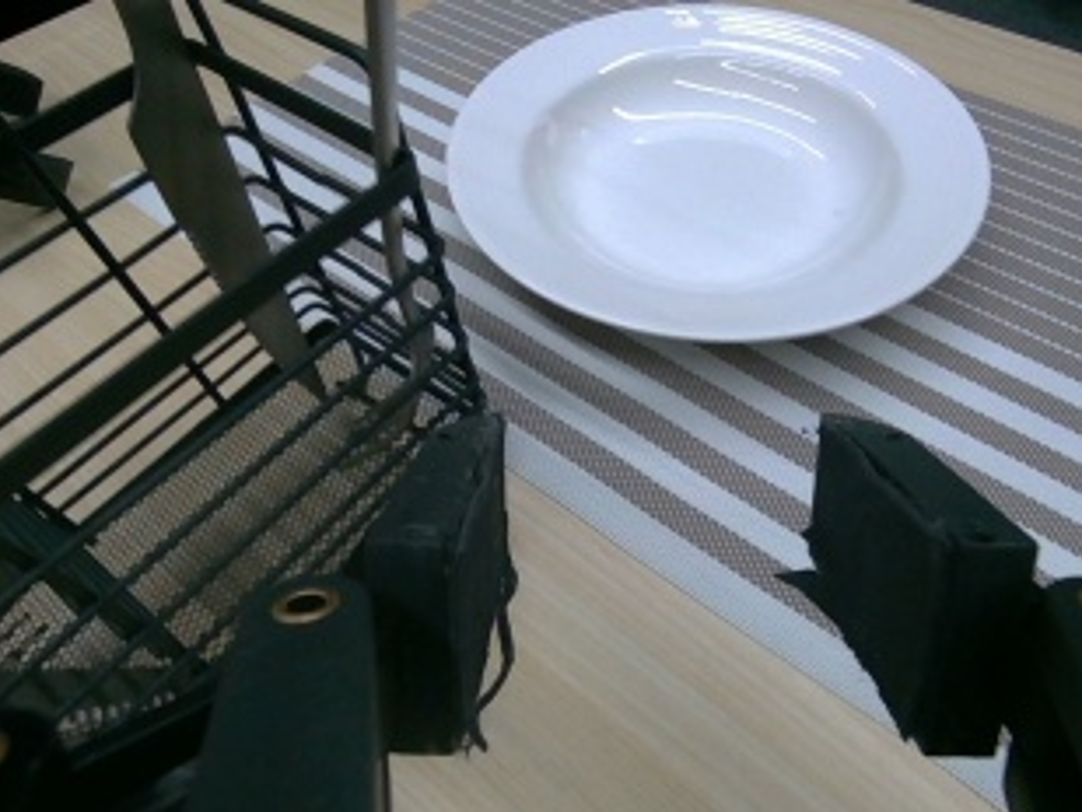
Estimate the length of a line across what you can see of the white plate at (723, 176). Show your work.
True size ≈ 20.4 cm
Opposite edges: (449, 175), (989, 175)
Apparent size = 989 - 449 = 540 px
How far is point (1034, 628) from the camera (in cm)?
6.9
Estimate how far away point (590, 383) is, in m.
0.279
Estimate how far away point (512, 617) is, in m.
0.230
